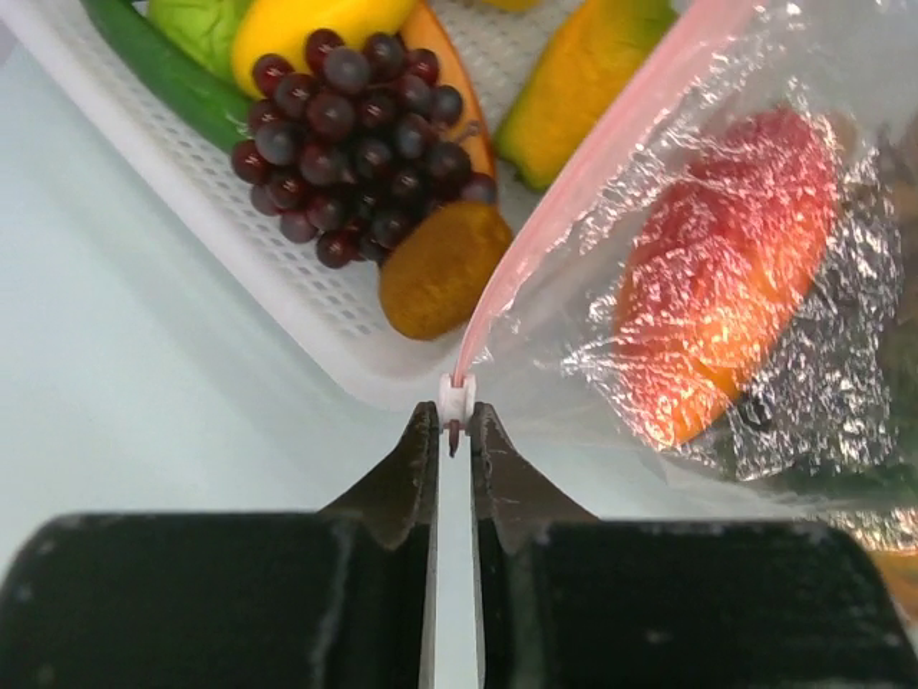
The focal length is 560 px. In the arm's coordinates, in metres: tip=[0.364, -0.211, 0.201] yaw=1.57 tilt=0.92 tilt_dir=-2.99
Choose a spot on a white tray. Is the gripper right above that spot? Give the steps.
White tray: pixel (330, 312)
Spot straight below the gripper: (522, 387)
Offset right in the image ≈ -0.080 m
Offset up in the image ≈ 0.038 m
Image right, in the arm's axes = (cos(yaw), sin(yaw)) = (cos(1.57), sin(1.57)) = (0.001, 1.000)
Image up, in the arm's axes = (-sin(yaw), cos(yaw)) = (-1.000, 0.001)
Move = offset right · image right + offset up · image up = -0.080 · (0.001, 1.000) + 0.038 · (-1.000, 0.001) = (-0.038, -0.080) m
Target = tip + move = (0.364, -0.211) + (-0.038, -0.080) = (0.326, -0.291) m
Length of the move = √((-0.038)² + (-0.080)²) = 0.089 m
Lined up (within 0.02 m)? 0.089 ≥ 0.02, so no
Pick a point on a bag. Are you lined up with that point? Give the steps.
Bag: pixel (699, 309)
Spot straight below the gripper: (522, 387)
Offset right in the image ≈ 0.072 m
Offset up in the image ≈ 0.032 m
Image right, in the arm's axes = (cos(yaw), sin(yaw)) = (cos(1.57), sin(1.57)) = (0.001, 1.000)
Image up, in the arm's axes = (-sin(yaw), cos(yaw)) = (-1.000, 0.001)
Move = offset right · image right + offset up · image up = 0.072 · (0.001, 1.000) + 0.032 · (-1.000, 0.001) = (-0.032, 0.072) m
Target = tip + move = (0.364, -0.211) + (-0.032, 0.072) = (0.332, -0.139) m
Length of the move = √((-0.032)² + 0.072²) = 0.079 m
Lined up (within 0.02 m)? 0.079 ≥ 0.02, so no
